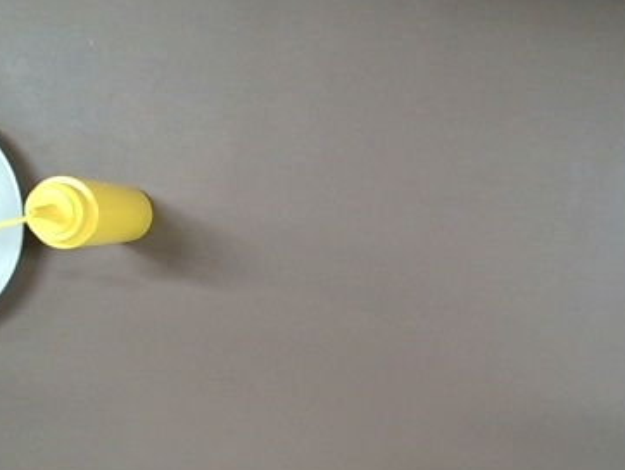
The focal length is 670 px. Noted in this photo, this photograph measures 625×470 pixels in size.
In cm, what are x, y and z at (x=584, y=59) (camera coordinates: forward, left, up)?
(56.0, -22.5, 14.5)

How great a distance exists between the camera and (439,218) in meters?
0.568

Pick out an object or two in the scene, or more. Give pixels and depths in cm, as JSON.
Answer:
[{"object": "bottle", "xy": [90, 209], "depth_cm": 44.8}]

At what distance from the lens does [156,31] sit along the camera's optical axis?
0.578m

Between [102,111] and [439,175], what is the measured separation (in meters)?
0.291

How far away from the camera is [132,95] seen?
1.902 feet

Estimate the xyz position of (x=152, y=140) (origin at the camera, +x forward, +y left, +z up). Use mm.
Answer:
(579, 136, 79)

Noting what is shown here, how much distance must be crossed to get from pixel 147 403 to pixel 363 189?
0.875ft

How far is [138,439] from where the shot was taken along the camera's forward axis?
0.586 m

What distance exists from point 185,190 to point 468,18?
27.7cm

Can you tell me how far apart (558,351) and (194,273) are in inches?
12.63

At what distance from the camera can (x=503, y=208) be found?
565mm

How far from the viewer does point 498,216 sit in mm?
565

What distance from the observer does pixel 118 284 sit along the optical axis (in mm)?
584

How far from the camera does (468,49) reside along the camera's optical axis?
0.565 meters
